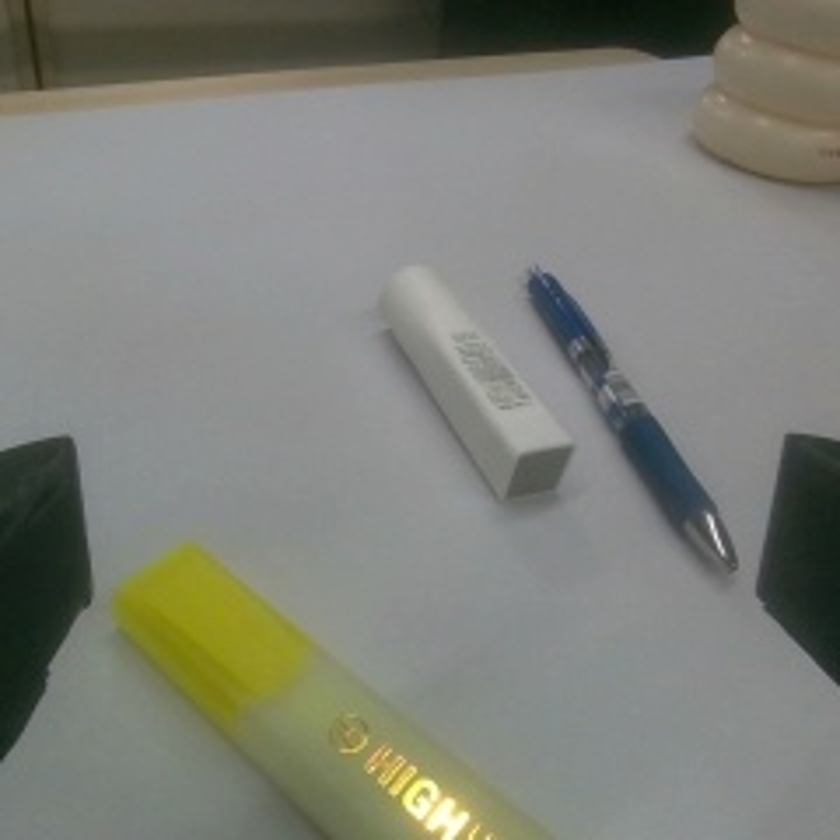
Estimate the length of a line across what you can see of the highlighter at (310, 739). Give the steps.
Real size ≈ 2.4 cm
Opposite edges: (274, 783), (359, 681)
Size in the image = sqrt((359 - 274)^2 + (783 - 681)^2) = 133 px
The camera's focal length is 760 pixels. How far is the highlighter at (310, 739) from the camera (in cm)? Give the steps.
Depth = focal length * real size / size in the image = 760 * 2.4 / 133 = 13.7 cm
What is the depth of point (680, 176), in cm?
41.2
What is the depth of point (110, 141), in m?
0.368
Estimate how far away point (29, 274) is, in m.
0.270
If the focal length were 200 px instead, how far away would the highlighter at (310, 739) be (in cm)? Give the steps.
Depth = focal length * real size / size in the image = 200 * 2.4 / 133 = 3.6 cm
